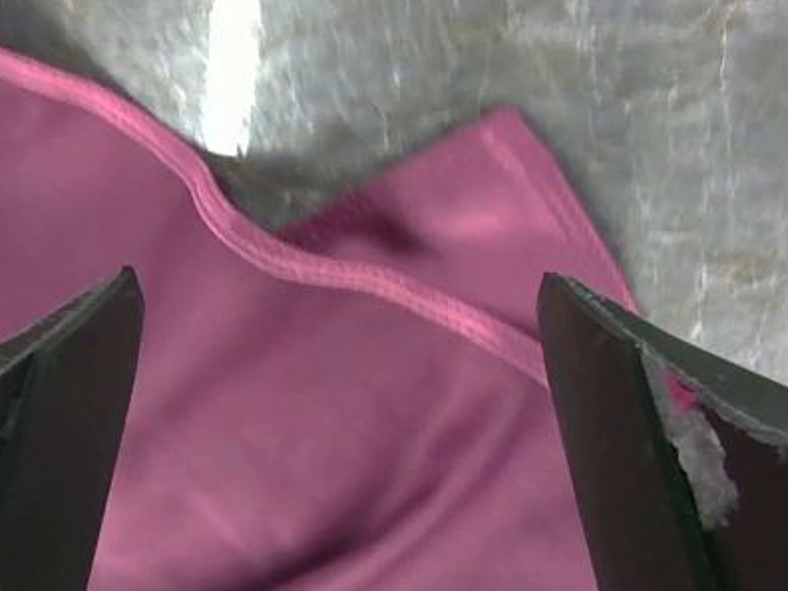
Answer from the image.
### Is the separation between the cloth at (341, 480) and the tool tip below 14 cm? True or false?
True.

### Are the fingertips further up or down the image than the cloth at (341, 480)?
Up.

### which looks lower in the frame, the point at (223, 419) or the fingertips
The point at (223, 419).

